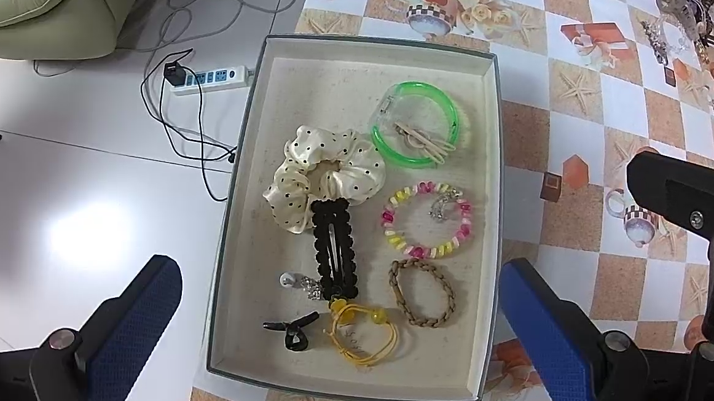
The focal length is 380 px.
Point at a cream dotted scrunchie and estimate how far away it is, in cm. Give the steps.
Location: (356, 180)
Opposite edges: (298, 129), (333, 198)
Span in the image = √((333 − 298)² + (198 − 129)²) = 77 px
True span ≈ 6.0 cm
Depth = focal length × true span / span in the image = 380 × 6.0 / 77 = 29.6 cm
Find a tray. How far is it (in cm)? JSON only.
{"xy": [321, 81], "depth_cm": 35.0}
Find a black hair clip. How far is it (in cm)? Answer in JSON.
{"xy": [332, 219], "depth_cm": 28.1}
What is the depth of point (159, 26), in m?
1.10
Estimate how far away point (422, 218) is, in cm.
30.2
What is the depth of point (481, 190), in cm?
30.8
